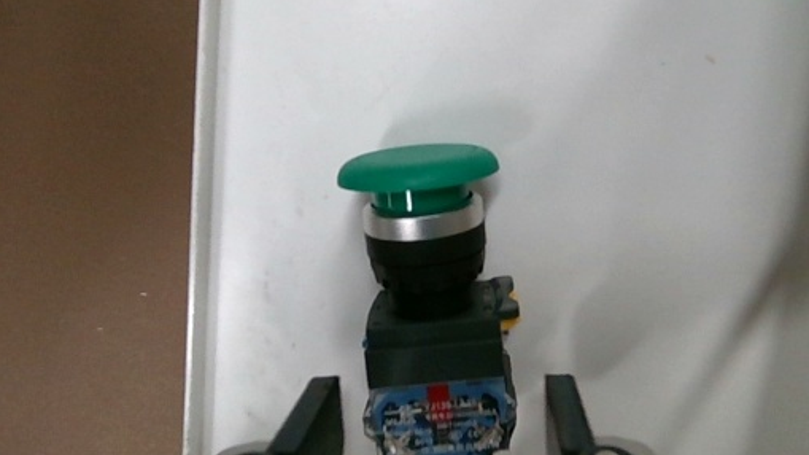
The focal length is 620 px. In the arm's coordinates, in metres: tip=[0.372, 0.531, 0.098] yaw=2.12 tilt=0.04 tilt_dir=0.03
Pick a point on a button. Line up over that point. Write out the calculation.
Button: pixel (428, 304)
Where the gripper would land: (443, 387)
Gap right in the picture ≈ -0.004 m
Gap up in the picture ≈ 0.021 m
Picture right, in the arm's axes = (cos(yaw), sin(yaw)) = (cos(2.12), sin(2.12)) = (-0.522, 0.853)
Picture up, in the arm's axes = (-sin(yaw), cos(yaw)) = (-0.853, -0.522)
Move = gap right × picture right + gap up × picture up = -0.004 × (-0.522, 0.853) + 0.021 × (-0.853, -0.522) = (-0.016, -0.014) m
Goal = tip + move = (0.372, 0.531) + (-0.016, -0.014) = (0.356, 0.517) m
Length of the move = √((-0.016)² + (-0.014)²) = 0.021 m
Already lined up (within 0.02 m)? 0.021 ≥ 0.02, so no
